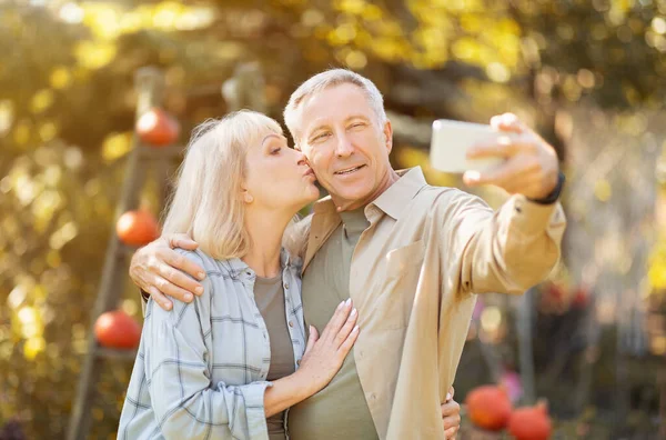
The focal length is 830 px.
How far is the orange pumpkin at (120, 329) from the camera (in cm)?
413.7
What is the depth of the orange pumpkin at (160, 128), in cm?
445.3
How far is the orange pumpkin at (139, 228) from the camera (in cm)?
425.8
